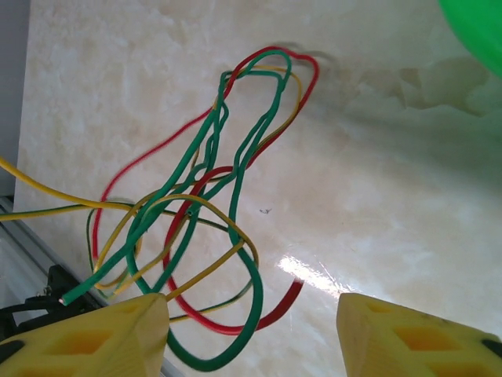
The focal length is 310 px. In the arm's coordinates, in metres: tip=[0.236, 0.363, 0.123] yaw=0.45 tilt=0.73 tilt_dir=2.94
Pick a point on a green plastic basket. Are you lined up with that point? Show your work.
Green plastic basket: pixel (474, 20)
Spot straight below the gripper: (360, 245)
Gap right in the picture ≈ 0.054 m
Gap up in the picture ≈ 0.076 m
Picture right, in the arm's axes = (cos(yaw), sin(yaw)) = (cos(0.45), sin(0.45)) = (0.900, 0.435)
Picture up, in the arm's axes = (-sin(yaw), cos(yaw)) = (-0.435, 0.900)
Move = gap right × picture right + gap up × picture up = 0.054 × (0.900, 0.435) + 0.076 × (-0.435, 0.900) = (0.016, 0.092) m
Target = tip + move = (0.236, 0.363) + (0.016, 0.092) = (0.252, 0.455) m
Length of the move = √(0.016² + 0.092²) = 0.093 m
Lined up (within 0.02 m)? 0.093 ≥ 0.02, so no
